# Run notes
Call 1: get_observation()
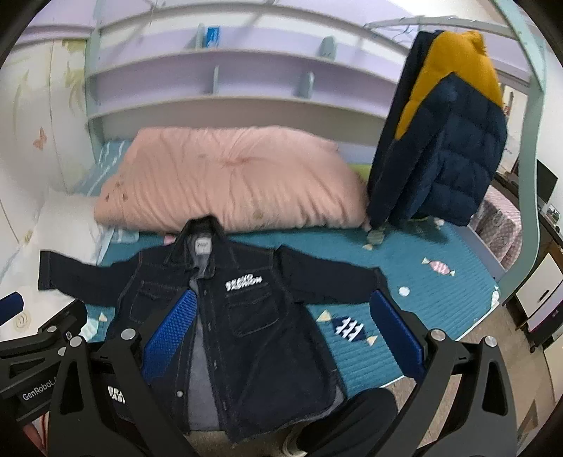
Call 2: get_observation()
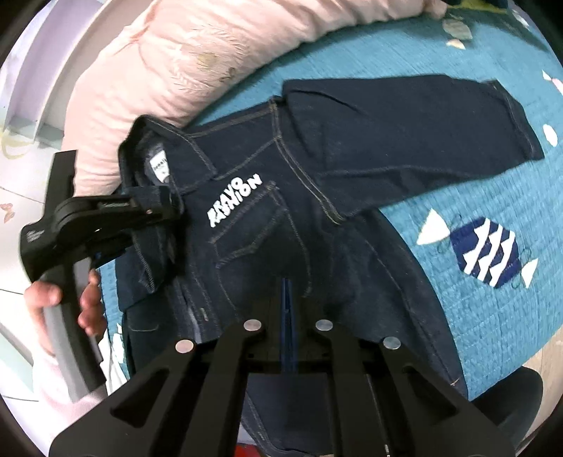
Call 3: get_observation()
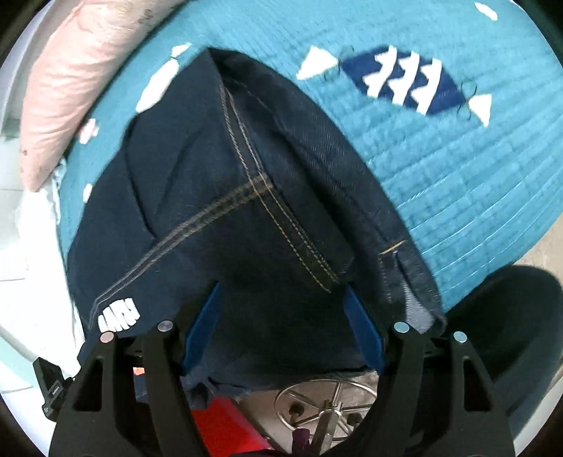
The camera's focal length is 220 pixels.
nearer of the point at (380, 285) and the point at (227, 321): the point at (380, 285)
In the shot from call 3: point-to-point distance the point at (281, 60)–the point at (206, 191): 5.5 in
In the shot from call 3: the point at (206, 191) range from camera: 5.8 in
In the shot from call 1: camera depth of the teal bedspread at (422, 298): 21.6 in
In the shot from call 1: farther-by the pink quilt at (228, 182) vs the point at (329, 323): 5.2 in
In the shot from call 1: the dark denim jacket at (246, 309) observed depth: 19.0 in
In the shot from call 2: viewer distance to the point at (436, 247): 6.4 in
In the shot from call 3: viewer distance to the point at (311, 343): 5.1 in
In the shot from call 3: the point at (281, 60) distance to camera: 6.1 in
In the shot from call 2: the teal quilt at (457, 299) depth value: 5.6 in
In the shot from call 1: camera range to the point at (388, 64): 32.1 in
